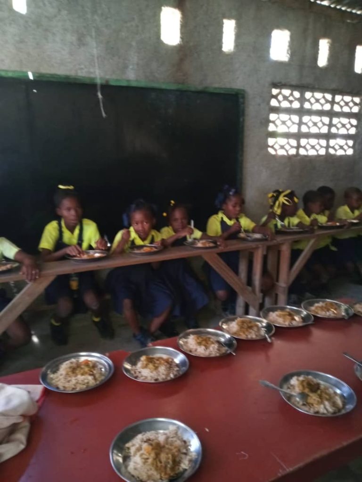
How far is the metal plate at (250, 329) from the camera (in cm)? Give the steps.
Edge pixels: (219, 325), (275, 329)
Actual size ~ 28.1 cm
Size in the image = sqrt((275 - 219)**2 + (329 - 325)**2) = 56 px
Focal length ~ 360 px
Depth = focal length * actual size / size in the image = 360 * 28.1 / 56 = 180.6 cm
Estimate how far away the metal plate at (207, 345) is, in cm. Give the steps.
Edge pixels: (177, 343), (236, 343)
Actual size ~ 27.9 cm
Size in the image = 236 - 177 = 59 px
Depth = focal length * actual size / size in the image = 360 * 27.9 / 59 = 170.2 cm
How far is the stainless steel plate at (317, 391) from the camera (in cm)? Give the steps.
Edge pixels: (278, 384), (356, 403)
Actual size ~ 29.3 cm
Size in the image = sqrt((356 - 278)**2 + (403 - 384)**2) = 80 px
Depth = focal length * actual size / size in the image = 360 * 29.3 / 80 = 131.8 cm
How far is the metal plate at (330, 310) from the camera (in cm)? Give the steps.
Edge pixels: (301, 306), (353, 311)
Actual size ~ 29.4 cm
Size in the image = sqrt((353 - 301)**2 + (311 - 306)**2) = 52 px
Depth = focal length * actual size / size in the image = 360 * 29.4 / 52 = 203.5 cm
